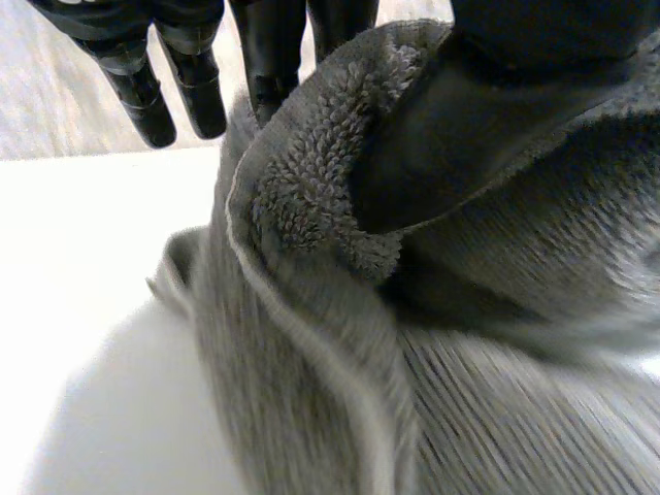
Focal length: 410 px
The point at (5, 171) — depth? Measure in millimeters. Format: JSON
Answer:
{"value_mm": 482}
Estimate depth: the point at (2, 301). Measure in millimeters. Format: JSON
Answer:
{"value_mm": 255}
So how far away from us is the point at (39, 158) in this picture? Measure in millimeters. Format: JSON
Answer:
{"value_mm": 549}
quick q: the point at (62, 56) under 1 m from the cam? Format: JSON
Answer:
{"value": true}
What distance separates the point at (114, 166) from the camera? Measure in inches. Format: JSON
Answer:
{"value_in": 20.8}
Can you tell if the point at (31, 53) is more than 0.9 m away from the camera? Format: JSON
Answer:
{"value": false}
